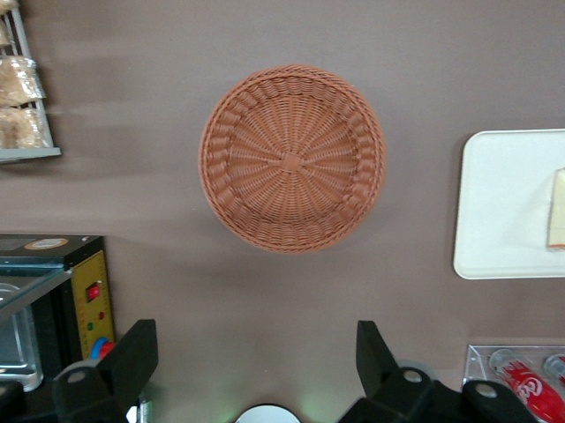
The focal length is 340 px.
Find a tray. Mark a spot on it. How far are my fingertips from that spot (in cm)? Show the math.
Where the fingertips would meet: pixel (259, 325), depth ≈ 16.3 cm
Tray: pixel (510, 166), depth ≈ 58.4 cm
Ahead = object depth − fingertip depth = 58.4 − 16.3 = 42.1 cm
Right of the fingertips ≈ 40.0 cm
Down from the fingertips ≈ -13.7 cm
Straight-line distance = √(ahead² + right² + down²) = √(42.1² + 40.0² + (-13.7)²) = 59.7 cm
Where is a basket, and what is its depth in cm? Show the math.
Pixel: (293, 153)
Opposite edges: (292, 65), (292, 252)
Apparent size = 252 − 65 = 187 px
True size ≈ 29.0 cm
Depth = focal length × true size / apparent size = 340 × 29.0 / 187 = 52.7 cm
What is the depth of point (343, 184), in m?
0.584
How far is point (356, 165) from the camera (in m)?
0.573
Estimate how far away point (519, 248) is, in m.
0.617
